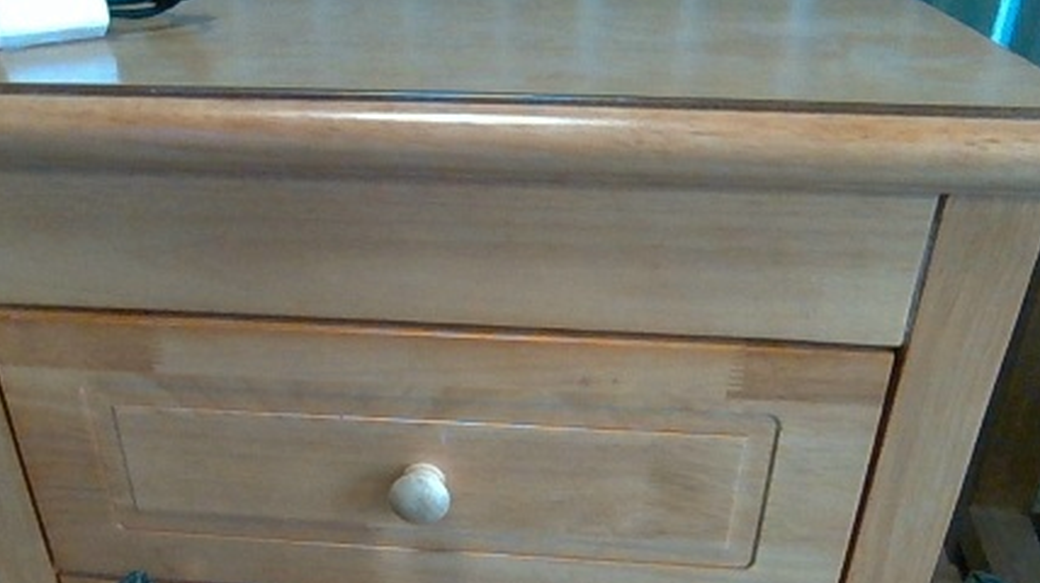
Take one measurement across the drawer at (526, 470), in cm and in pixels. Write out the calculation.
Physical span ≈ 36.5 cm
Opposite edges: (20, 441), (857, 489)
Apparent span = √((857 − 20)² + (489 − 441)²) = 838 px
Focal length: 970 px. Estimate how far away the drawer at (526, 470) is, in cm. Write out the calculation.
Distance = focal length × physical span ÷ apparent span = 970 × 36.5 ÷ 838 = 42.2 cm
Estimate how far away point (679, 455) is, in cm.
39.9
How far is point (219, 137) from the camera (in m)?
0.334
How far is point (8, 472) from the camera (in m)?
0.446
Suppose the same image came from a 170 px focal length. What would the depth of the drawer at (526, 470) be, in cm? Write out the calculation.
Distance = focal length × physical span ÷ apparent span = 170 × 36.5 ÷ 838 = 7.4 cm
